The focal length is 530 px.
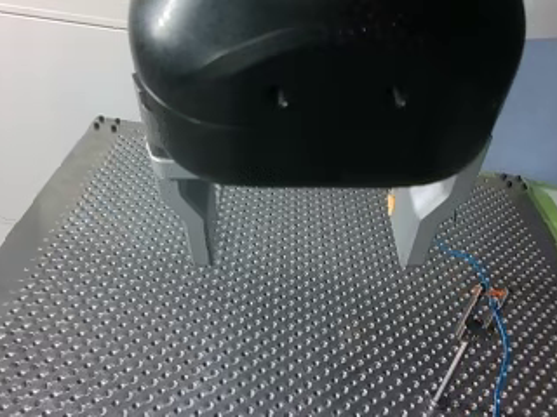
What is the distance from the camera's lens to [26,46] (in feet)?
4.65

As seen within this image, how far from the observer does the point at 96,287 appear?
632 millimetres

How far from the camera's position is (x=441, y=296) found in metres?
0.71

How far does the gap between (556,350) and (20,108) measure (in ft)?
4.81

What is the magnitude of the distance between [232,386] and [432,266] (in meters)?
0.36

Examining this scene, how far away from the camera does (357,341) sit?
622 mm

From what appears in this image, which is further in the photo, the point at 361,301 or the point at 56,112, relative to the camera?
the point at 56,112

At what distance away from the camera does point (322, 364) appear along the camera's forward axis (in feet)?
1.92

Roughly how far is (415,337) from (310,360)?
0.14 metres

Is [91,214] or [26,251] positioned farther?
[91,214]

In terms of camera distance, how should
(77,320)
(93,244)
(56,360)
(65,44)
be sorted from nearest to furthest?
(56,360) → (77,320) → (93,244) → (65,44)

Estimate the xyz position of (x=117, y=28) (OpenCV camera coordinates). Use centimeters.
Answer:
(-41.7, -46.6, 138.2)

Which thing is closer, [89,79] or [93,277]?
[93,277]

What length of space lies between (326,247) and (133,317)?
11.58 inches

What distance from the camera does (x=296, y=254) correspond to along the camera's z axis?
740 mm

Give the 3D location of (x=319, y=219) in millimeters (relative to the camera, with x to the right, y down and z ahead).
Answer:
(63, 18, 819)

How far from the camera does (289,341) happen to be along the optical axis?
0.61 m

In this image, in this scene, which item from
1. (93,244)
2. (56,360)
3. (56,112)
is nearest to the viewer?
(56,360)

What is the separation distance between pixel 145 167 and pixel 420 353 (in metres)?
0.52

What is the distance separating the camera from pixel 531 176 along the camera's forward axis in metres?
1.10

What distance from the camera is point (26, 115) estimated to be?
60.44 inches

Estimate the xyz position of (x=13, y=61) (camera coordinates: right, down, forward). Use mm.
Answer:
(-722, -400, 1444)

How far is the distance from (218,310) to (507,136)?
0.82 m
